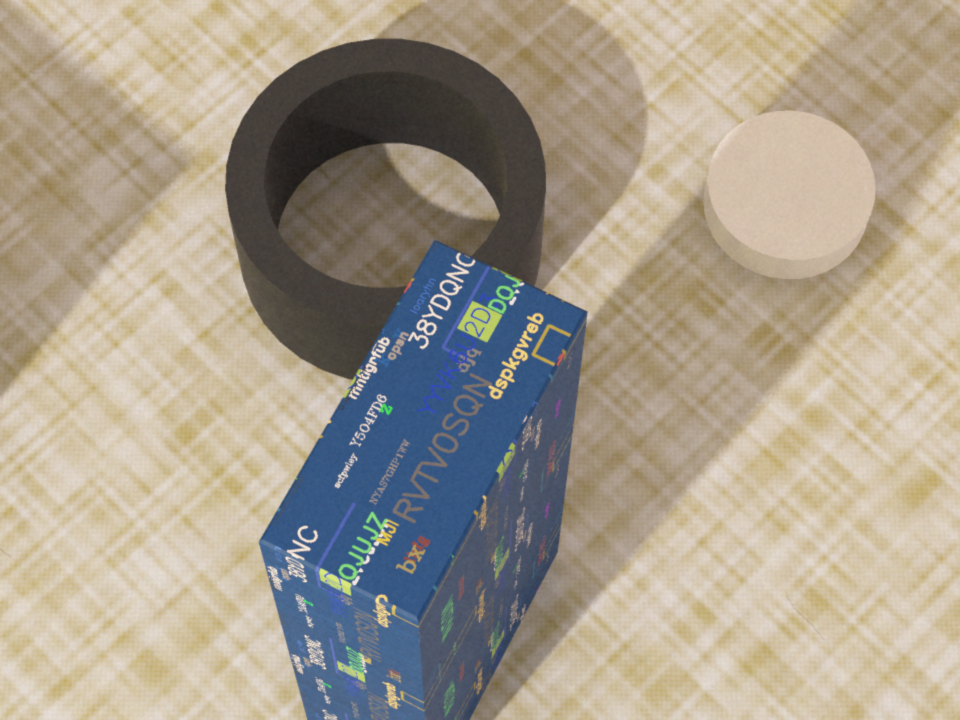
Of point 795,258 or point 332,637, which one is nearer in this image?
point 332,637

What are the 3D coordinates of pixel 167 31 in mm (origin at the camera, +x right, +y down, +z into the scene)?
(-108, -114, 770)

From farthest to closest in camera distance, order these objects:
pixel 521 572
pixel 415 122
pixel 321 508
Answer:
pixel 415 122 → pixel 521 572 → pixel 321 508

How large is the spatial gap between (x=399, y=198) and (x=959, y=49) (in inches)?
7.92

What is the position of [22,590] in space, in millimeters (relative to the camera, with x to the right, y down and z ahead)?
(-142, 72, 692)

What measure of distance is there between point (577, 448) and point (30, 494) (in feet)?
0.571

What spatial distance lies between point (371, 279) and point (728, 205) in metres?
0.120

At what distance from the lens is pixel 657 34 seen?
0.771 m

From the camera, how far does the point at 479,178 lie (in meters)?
0.746

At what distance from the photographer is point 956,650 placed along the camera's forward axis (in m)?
0.686

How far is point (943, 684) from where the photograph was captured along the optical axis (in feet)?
2.238

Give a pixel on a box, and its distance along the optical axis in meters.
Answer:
(430, 498), 0.507 meters

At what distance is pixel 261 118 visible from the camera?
0.702 metres

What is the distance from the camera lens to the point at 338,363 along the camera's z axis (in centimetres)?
71.0

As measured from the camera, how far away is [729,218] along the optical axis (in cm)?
72.6

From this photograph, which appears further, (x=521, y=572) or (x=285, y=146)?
(x=285, y=146)

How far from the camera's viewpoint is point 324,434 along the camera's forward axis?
1.683ft

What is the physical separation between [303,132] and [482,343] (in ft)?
0.719
